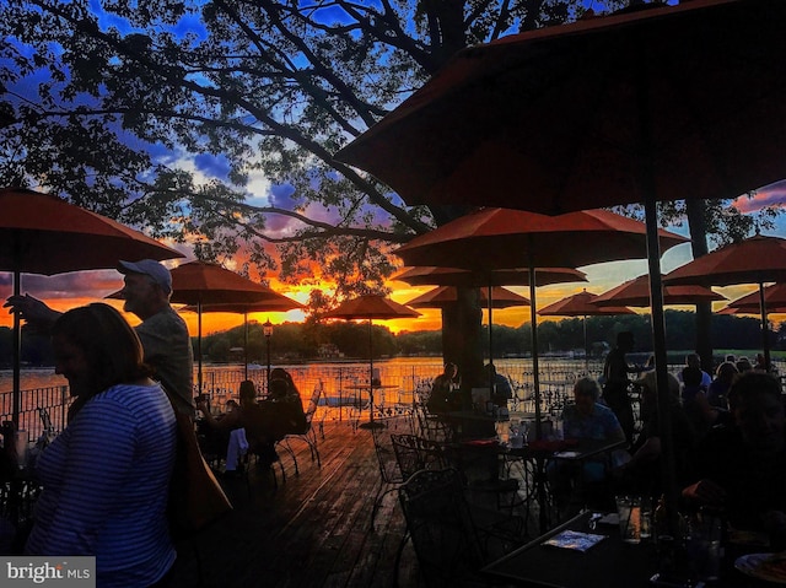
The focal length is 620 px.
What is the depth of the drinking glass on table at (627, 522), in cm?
257.8
